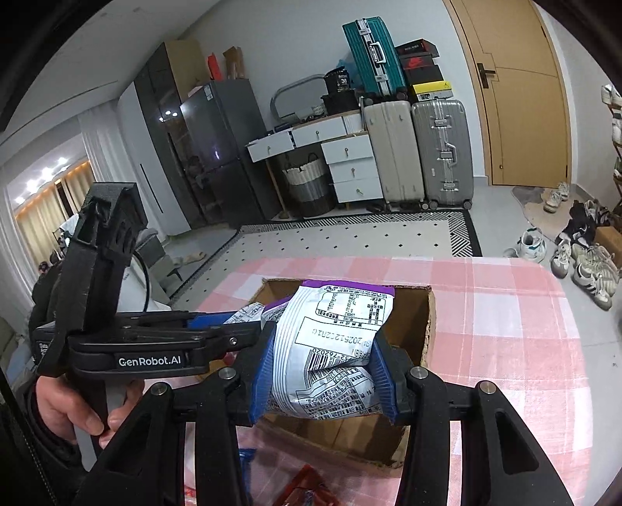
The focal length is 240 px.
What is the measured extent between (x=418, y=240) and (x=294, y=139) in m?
1.154

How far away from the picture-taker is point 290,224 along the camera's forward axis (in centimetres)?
202.3

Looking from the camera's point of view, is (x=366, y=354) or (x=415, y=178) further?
(x=415, y=178)

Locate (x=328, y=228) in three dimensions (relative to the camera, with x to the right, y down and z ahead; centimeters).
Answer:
(5.6, -29.7, 174.6)

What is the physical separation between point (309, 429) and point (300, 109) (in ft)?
7.542

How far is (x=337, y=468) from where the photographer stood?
0.175m

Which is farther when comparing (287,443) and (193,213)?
(193,213)

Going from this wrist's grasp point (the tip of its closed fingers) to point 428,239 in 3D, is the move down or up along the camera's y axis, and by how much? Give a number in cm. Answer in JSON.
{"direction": "up", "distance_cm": 20.5}

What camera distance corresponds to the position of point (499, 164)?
1523 mm

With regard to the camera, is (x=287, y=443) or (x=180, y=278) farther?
(x=180, y=278)

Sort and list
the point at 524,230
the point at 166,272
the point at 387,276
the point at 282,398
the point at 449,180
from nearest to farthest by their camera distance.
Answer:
the point at 282,398
the point at 387,276
the point at 524,230
the point at 449,180
the point at 166,272

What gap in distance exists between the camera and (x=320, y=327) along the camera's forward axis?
10.4cm

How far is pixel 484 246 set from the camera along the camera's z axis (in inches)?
41.97

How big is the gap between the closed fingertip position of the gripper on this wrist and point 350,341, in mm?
32

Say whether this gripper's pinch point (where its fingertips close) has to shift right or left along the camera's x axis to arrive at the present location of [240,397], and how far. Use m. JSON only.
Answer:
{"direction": "left", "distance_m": 0.027}

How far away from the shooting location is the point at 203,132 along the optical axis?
1781 mm

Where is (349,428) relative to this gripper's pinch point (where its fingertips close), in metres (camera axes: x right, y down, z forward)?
(0.030, 0.133, 0.083)

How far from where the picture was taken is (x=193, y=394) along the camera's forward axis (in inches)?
2.58

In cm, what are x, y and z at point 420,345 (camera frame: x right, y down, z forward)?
(9.6, 7.4, 20.9)

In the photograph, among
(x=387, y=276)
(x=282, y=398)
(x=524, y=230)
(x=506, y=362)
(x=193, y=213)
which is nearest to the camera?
(x=282, y=398)

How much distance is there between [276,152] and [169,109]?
1.546m

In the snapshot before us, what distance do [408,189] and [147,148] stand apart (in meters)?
3.093

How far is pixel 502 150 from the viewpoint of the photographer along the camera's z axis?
1433 millimetres

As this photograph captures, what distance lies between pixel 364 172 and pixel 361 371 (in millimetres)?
1708

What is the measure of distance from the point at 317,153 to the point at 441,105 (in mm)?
1085

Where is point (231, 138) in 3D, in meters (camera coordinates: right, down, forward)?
(-0.772, -1.127, 1.736)

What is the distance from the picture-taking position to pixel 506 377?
0.185m
